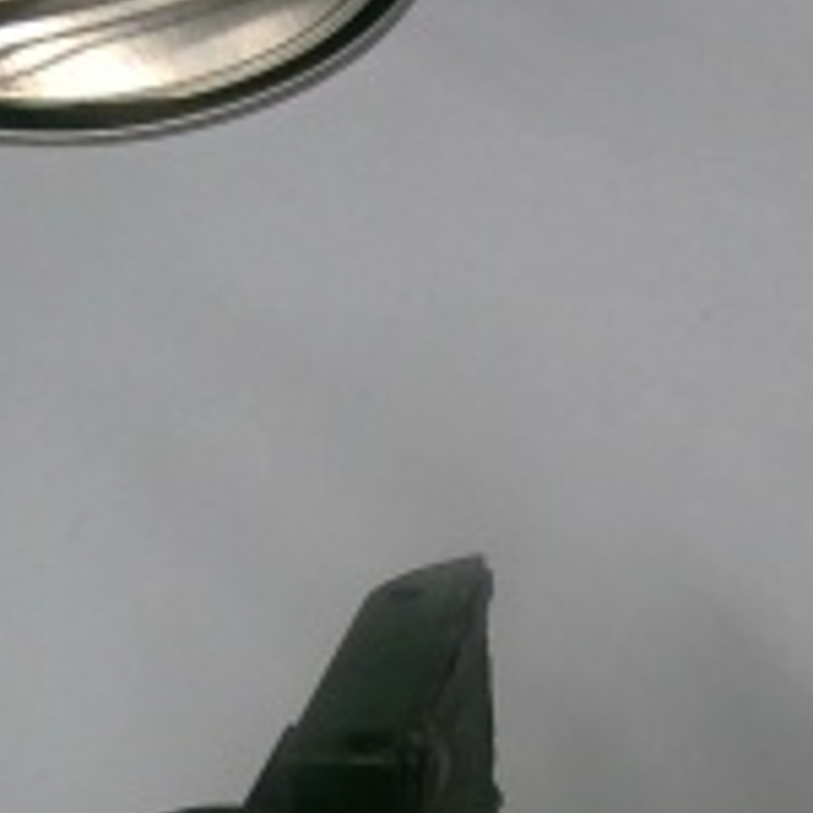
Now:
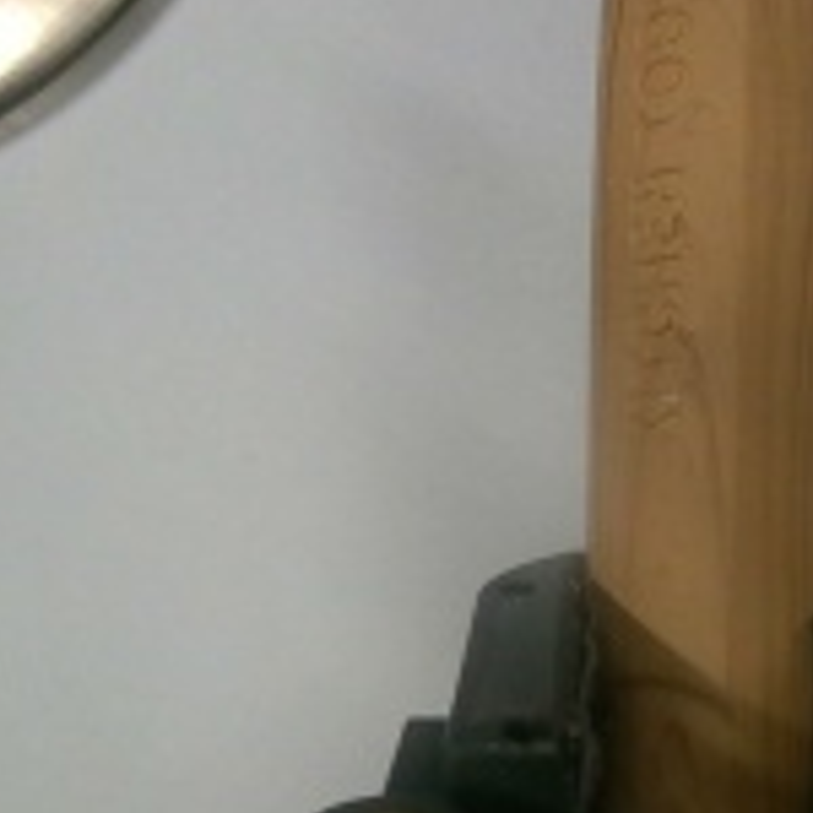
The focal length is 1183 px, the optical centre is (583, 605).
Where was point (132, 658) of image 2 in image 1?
[231, 536]
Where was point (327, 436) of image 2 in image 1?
[438, 392]
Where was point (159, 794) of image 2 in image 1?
[240, 651]
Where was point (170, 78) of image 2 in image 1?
[330, 120]
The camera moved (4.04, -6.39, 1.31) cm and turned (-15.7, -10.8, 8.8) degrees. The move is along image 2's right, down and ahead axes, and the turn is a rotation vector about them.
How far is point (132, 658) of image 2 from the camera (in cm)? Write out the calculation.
Match in image 1: (231, 536)
Lens distortion: small
Corrected for the turn = (231, 536) rotated by (15.7, 10.8, -8.8) degrees = (421, 246)
Parallax in y = 246 − 658 = -412 px
Pixels from centre = 246 − 605 = -359 px
Depth = (focal length × move down − pixels from centre × move ahead) ÷ parallax = (1183 × (-6.39) − (-359) × 1.31) ÷ (-412) = (-7559.37 − (-470.29)) ÷ (-412) = -7089.08 ÷ (-412) = 17.2 cm
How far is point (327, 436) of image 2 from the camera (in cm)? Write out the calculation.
Match in image 1: (438, 392)
Lens distortion: small
Corrected for the turn = (438, 392) rotated by (15.7, 10.8, -8.8) degrees = (599, 44)
Parallax in y = 44 − 436 = -392 px
Pixels from centre = 44 − 605 = -561 px
Depth = (focal length × move down − pixels from centre × move ahead) ÷ parallax = (1183 × (-6.39) − (-561) × 1.31) ÷ (-392) = (-7559.37 − (-734.91)) ÷ (-392) = -6824.46 ÷ (-392) = 17.4 cm
